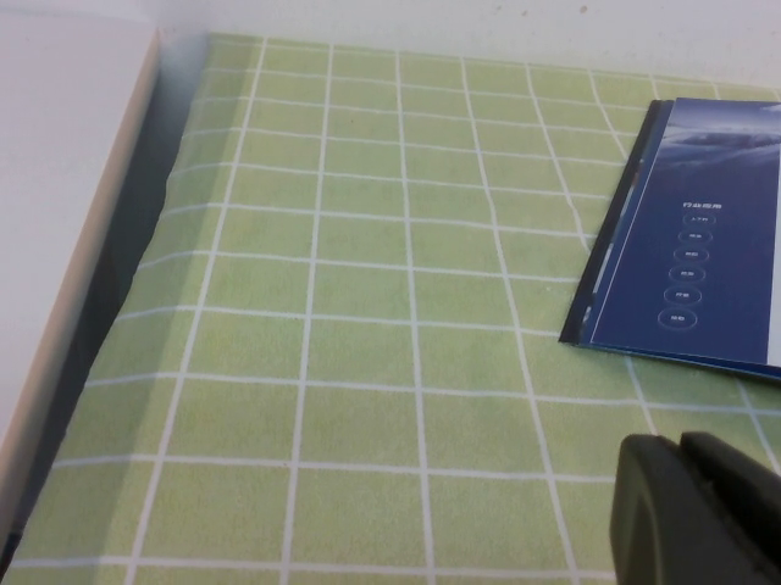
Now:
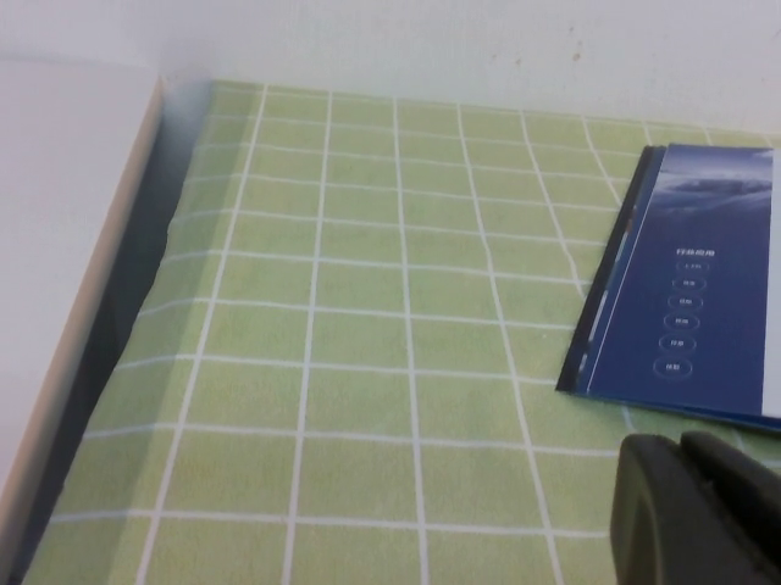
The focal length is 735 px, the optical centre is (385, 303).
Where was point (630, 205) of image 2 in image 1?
[636, 159]
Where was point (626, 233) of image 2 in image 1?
[632, 186]
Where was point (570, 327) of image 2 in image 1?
[574, 279]
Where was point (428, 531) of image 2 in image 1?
[430, 476]
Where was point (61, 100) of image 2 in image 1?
[58, 53]
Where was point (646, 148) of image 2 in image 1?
[653, 102]
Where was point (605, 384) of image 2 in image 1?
[609, 335]
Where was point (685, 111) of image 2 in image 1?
[693, 65]
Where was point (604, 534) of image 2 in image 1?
[606, 480]
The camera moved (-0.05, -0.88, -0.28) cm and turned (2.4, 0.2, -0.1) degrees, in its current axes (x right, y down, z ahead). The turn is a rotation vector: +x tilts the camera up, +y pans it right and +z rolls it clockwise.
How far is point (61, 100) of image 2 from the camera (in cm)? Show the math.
Match in image 1: (58, 53)
Lens distortion: small
Without the rotation = (58, 53) rotated by (-2.4, -0.2, 0.1) degrees = (60, 86)
Shift in y = 86 - 100 = -14 px
Pixels from centre = 86 - 303 = -217 px
Depth = (focal length * move down - pixels from centre * move ahead) / shift = (735 * (-0.88) - (-217) * (-0.28)) / (-14) = (-646.8 - 60.76) / (-14) = -707.56 / (-14) = 50.5 cm
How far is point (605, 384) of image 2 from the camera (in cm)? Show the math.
Match in image 1: (609, 335)
Lens distortion: small
Without the rotation = (609, 335) rotated by (-2.4, -0.2, 0.1) degrees = (607, 366)
Shift in y = 366 - 384 = -18 px
Pixels from centre = 366 - 303 = 63 px
Depth = (focal length * move down - pixels from centre * move ahead) / shift = (735 * (-0.88) - 63 * (-0.28)) / (-18) = (-646.8 - (-17.64)) / (-18) = -629.16 / (-18) = 35.0 cm
